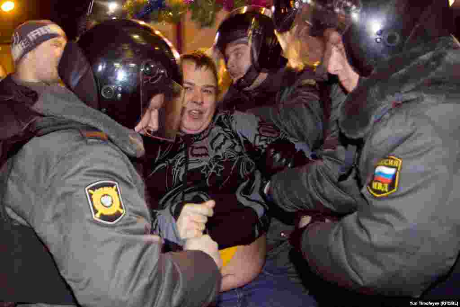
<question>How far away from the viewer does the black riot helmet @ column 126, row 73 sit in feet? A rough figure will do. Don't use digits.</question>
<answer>six feet</answer>
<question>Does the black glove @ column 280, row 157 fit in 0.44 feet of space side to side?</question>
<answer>yes</answer>
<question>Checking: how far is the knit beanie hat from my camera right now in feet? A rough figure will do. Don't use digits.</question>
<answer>ten feet</answer>
